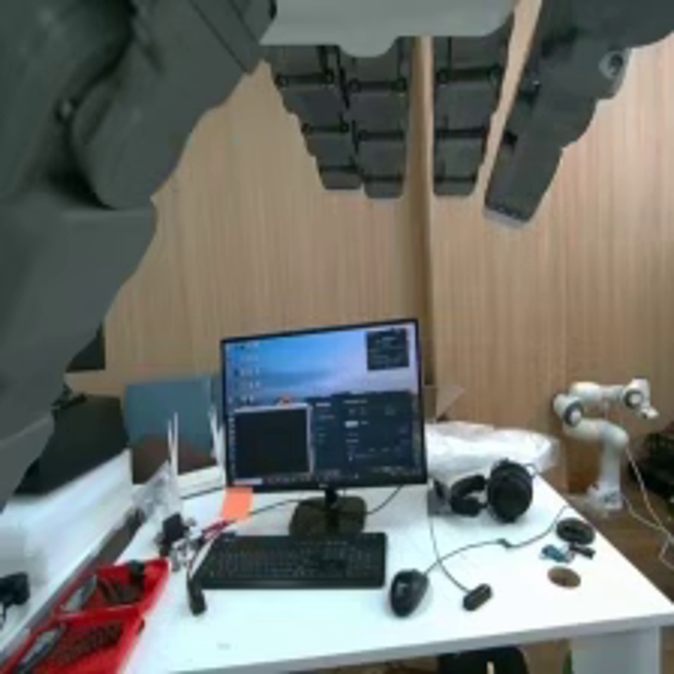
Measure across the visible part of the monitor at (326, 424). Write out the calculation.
Real span ~ 53.3 cm
Edges: (227, 433), (422, 417)
Span in the image = sqrt((422 - 227)**2 + (433 - 417)**2) = 196 px
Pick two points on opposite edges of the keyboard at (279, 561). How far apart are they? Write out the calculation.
Real span ~ 42.8 cm
Edges: (206, 561), (383, 561)
Span in the image = 383 - 206 = 177 px
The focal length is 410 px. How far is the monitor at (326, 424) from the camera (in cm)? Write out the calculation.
Distance from the camera = focal length * real span / span in the image = 410 * 53.3 / 196 = 111.5 cm
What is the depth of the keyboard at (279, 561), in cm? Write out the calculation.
Distance from the camera = focal length * real span / span in the image = 410 * 42.8 / 177 = 99.1 cm
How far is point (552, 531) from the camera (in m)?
0.98
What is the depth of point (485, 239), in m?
2.57
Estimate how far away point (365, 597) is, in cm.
85.2
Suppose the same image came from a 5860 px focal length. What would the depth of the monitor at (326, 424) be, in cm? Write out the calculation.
Distance from the camera = focal length * real span / span in the image = 5860 * 53.3 / 196 = 1593.6 cm
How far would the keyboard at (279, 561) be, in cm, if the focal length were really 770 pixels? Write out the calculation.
Distance from the camera = focal length * real span / span in the image = 770 * 42.8 / 177 = 186.2 cm
